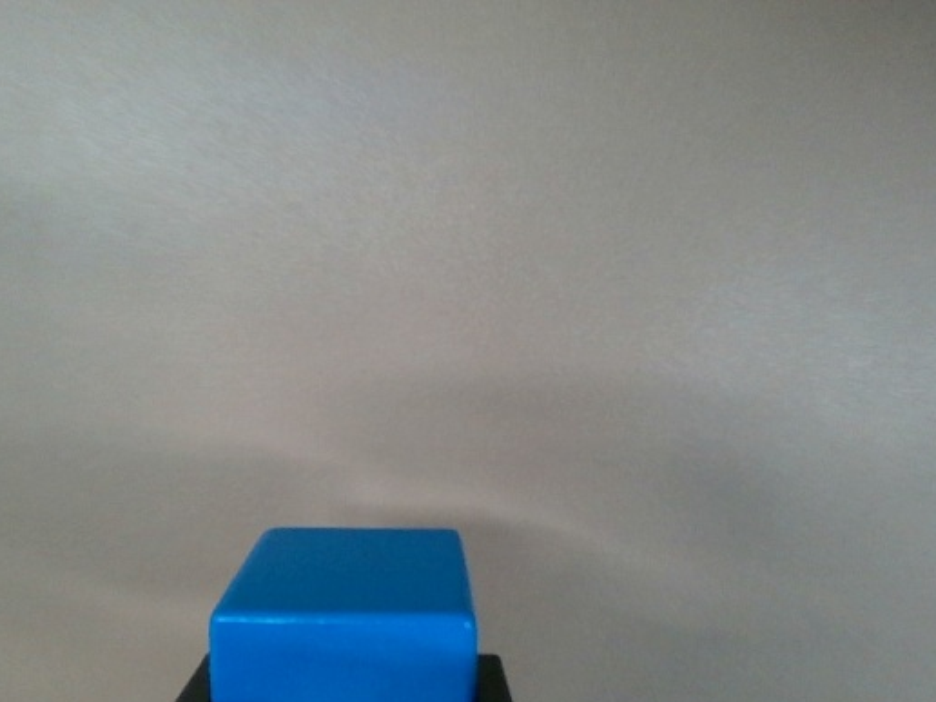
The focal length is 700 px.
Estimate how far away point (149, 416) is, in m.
0.226
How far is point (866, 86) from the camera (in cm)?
19.8
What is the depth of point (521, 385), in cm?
22.0
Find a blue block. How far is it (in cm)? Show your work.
Position in the image: (345, 648)
Endpoints: (211, 686), (474, 686)
Size in the image = 474 - 211 = 263 px
Actual size ≈ 4.8 cm
Distance = focal length × actual size / size in the image = 700 × 4.8 / 263 = 12.8 cm
